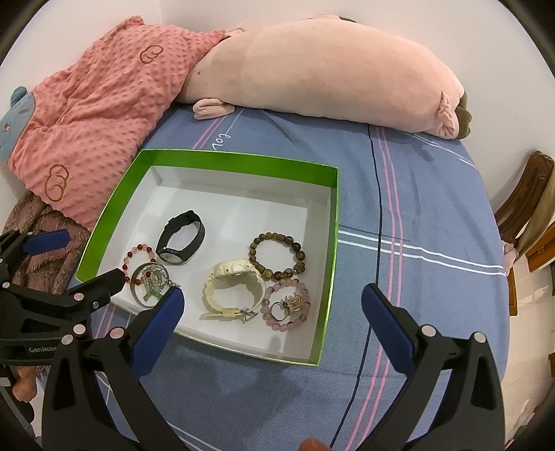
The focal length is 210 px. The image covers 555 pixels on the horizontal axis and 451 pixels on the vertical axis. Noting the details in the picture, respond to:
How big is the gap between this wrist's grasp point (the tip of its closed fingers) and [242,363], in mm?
136

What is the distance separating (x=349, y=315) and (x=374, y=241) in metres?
0.106

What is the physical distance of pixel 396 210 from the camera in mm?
290

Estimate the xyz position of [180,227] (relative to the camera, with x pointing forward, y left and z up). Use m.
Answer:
(0.274, 0.128, -0.001)

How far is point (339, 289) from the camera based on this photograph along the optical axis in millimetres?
238

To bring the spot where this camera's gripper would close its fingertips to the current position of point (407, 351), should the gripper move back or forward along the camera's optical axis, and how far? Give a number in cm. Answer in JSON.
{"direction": "back", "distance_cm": 7.3}

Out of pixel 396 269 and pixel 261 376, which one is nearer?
pixel 261 376

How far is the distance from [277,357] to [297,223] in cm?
16.7

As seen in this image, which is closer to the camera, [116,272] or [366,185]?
[116,272]

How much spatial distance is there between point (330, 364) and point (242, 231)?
19.5 cm

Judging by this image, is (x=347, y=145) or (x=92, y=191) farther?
(x=347, y=145)

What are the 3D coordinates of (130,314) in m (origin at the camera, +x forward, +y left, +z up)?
(0.217, 0.188, -0.115)

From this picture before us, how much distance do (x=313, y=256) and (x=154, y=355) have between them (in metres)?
0.213

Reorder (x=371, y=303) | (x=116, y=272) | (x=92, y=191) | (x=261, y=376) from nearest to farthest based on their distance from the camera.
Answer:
(x=371, y=303), (x=116, y=272), (x=261, y=376), (x=92, y=191)

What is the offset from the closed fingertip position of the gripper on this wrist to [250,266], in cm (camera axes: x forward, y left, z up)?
(8.6, 2.5, -0.4)

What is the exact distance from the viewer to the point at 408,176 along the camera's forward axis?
1.070ft

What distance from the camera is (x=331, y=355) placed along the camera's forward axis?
7.89 inches

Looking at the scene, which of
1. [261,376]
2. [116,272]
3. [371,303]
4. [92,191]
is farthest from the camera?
[92,191]

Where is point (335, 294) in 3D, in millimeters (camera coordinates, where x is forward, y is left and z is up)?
(235, -72, -80)

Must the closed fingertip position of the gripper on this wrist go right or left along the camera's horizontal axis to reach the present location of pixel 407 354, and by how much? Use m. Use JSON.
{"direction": "right", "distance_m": 0.047}

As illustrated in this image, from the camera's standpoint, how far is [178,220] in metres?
0.266

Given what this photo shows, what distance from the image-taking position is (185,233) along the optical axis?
273 mm

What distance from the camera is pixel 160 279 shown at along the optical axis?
0.780ft

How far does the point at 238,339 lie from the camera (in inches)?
8.27

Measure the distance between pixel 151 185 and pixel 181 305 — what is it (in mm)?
273

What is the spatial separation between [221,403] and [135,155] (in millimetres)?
441

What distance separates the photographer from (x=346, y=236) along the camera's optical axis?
0.891 feet
